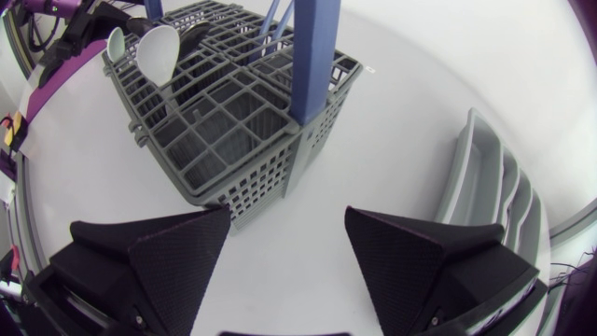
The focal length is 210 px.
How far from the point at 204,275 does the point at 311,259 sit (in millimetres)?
130

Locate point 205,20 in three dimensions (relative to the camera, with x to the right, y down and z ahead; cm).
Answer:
(-8.3, -13.6, 16.6)

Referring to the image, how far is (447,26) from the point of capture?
359mm

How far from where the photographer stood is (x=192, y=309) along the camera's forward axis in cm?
6.1

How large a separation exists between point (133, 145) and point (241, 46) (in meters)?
0.20

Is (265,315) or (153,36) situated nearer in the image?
(153,36)

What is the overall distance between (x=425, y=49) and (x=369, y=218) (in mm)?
607

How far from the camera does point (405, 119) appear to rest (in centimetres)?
29.2

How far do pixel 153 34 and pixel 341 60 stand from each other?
12.6cm

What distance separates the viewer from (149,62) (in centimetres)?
8.9

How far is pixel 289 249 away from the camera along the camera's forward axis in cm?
18.6

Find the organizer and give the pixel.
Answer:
[480,191]

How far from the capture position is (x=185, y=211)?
191 mm

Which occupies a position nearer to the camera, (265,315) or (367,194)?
(265,315)

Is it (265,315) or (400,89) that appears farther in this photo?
(400,89)

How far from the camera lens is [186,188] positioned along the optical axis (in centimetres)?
8.5

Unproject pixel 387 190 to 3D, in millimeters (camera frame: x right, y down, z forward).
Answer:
(114, 39, 227)

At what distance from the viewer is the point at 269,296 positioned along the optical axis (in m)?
0.16
